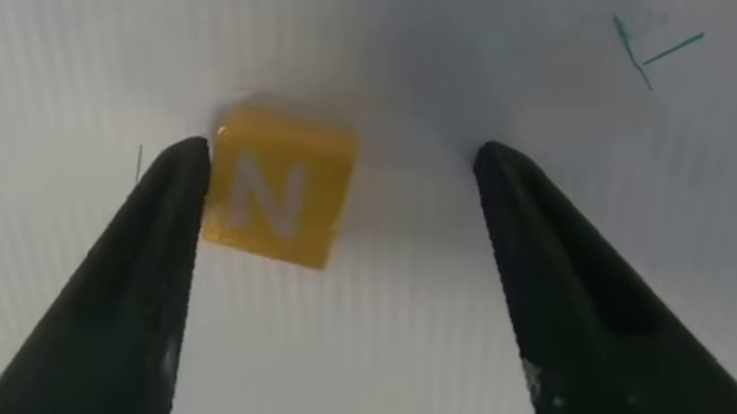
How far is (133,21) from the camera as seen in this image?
11.6 centimetres

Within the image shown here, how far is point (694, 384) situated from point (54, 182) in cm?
13.8

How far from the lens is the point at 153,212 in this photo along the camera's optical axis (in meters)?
0.102

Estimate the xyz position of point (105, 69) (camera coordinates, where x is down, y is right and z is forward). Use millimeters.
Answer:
(-32, -62, 120)

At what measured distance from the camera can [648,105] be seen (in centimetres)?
12.5

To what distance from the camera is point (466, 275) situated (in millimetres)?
143

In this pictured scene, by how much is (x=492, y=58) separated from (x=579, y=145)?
0.029 m

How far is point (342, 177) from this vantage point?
12.2 centimetres

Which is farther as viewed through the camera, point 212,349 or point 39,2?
point 212,349

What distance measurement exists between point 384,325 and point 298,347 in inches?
0.98

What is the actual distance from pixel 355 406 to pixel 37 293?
3.81 inches

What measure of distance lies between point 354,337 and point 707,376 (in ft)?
0.279

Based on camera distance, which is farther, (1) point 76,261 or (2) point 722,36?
(1) point 76,261

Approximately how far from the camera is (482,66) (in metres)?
0.121

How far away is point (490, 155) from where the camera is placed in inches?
4.89

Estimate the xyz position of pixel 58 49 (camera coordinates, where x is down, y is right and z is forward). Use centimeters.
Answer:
(-3.7, -7.2, 11.8)

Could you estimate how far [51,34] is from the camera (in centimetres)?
11.6

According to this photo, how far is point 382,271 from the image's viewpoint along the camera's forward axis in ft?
0.467

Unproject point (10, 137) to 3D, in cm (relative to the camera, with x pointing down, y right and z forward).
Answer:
(-1.7, -9.0, 12.6)

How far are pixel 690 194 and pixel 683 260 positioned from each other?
17mm

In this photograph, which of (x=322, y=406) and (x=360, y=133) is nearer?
(x=360, y=133)
